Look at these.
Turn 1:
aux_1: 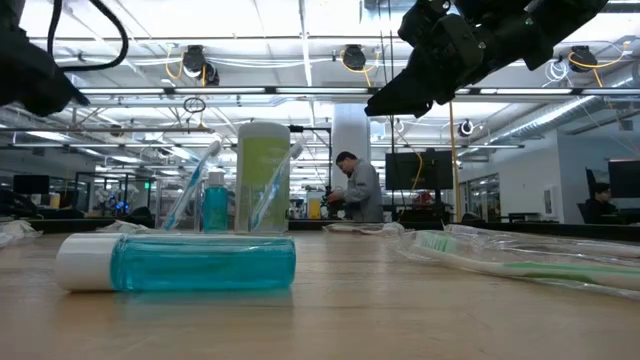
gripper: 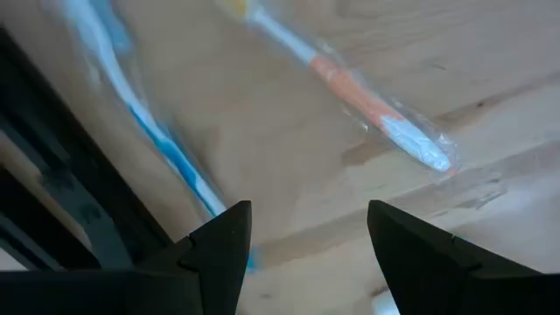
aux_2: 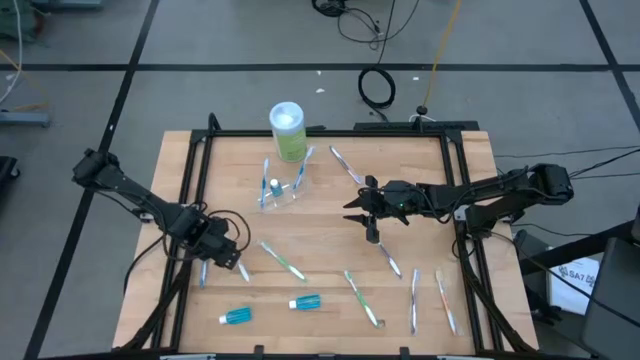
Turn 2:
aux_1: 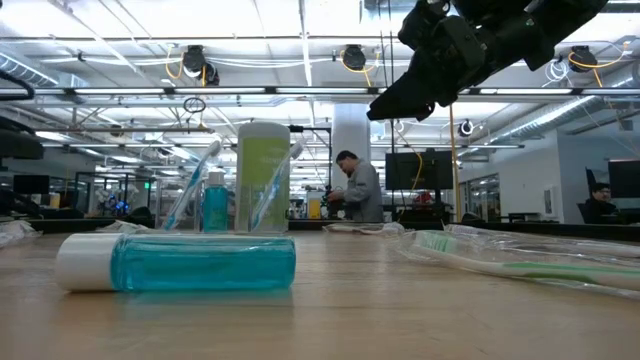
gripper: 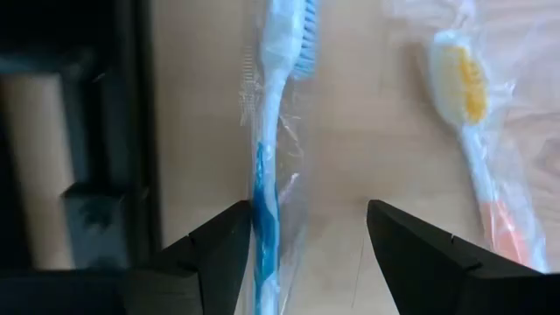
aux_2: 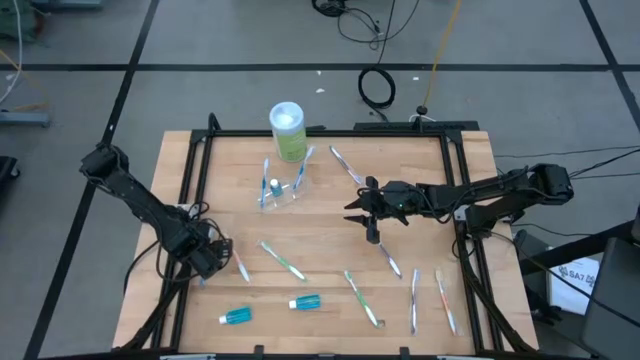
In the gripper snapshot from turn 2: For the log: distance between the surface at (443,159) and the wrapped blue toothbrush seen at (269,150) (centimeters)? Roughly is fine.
7 cm

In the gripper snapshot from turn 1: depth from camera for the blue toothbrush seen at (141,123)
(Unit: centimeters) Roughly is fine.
16 cm

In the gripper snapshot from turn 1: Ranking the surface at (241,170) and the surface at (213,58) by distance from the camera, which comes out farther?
the surface at (241,170)

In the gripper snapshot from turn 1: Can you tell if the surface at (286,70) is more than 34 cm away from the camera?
nope

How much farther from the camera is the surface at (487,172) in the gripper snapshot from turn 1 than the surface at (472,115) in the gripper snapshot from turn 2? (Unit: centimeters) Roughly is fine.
8 cm

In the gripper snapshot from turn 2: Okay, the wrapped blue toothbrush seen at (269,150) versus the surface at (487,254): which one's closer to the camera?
the surface at (487,254)

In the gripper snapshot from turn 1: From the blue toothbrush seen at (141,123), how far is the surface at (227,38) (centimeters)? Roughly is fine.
7 cm

